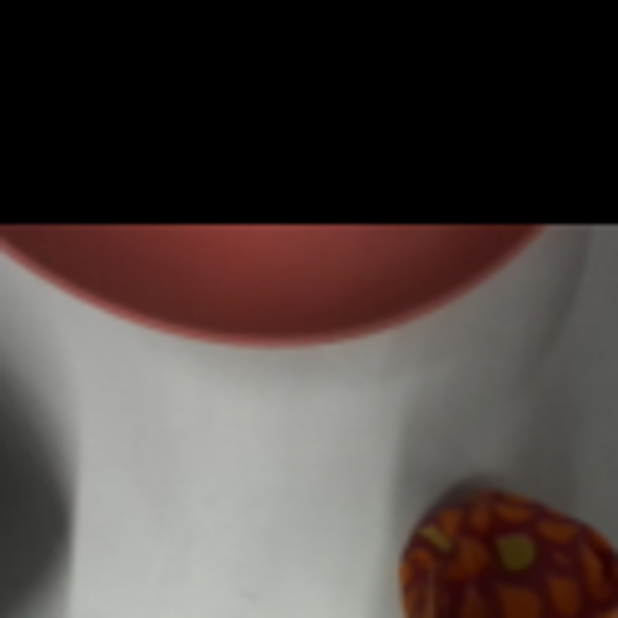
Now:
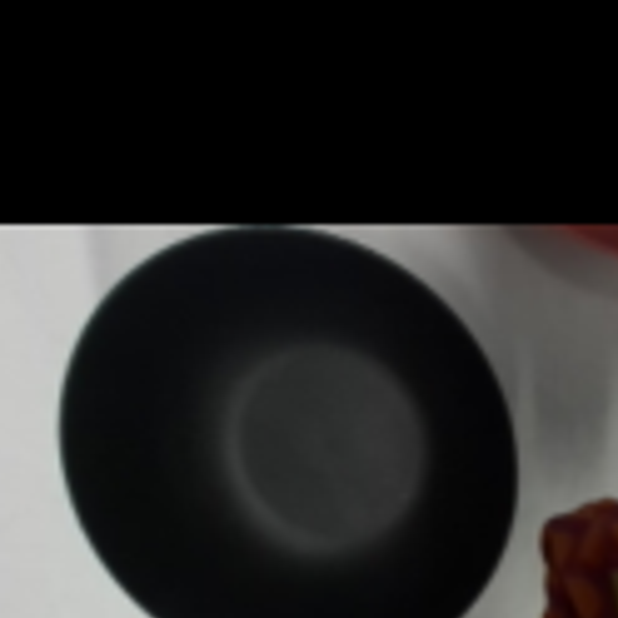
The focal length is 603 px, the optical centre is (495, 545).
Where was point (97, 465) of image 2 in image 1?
out of view
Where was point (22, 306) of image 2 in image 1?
out of view
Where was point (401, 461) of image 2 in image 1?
out of view
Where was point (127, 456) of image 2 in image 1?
out of view
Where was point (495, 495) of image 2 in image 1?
out of view
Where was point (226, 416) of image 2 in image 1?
out of view
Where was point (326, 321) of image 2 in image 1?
out of view
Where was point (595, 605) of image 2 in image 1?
moved
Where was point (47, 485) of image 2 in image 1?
out of view
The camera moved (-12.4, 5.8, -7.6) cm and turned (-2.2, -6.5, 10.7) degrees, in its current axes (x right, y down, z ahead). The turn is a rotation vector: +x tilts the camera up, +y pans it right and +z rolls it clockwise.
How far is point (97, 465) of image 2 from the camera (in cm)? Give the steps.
In image 1: out of view, so can't triangulate
Estimated depth ~ 24.1 cm
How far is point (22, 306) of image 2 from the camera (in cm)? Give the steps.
In image 1: out of view, so can't triangulate
Estimated depth ~ 27.3 cm
